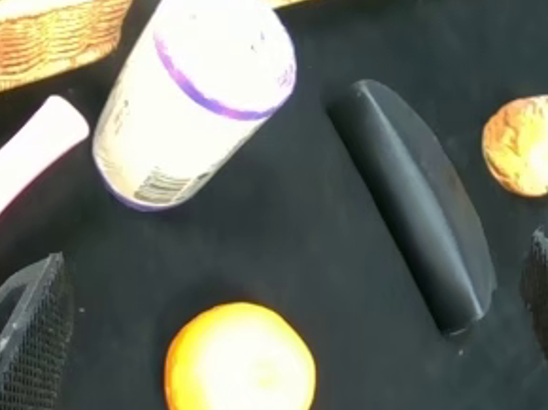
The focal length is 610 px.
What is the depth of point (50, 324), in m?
0.107
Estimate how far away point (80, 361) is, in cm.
29.5
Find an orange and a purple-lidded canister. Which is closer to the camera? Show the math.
Orange: at (240, 358), depth ≈ 28.4 cm
Purple-lidded canister: at (206, 80), depth ≈ 24.3 cm
Compare the depths: 24.3 < 28.4
Closer to the camera: purple-lidded canister
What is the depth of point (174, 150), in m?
0.278
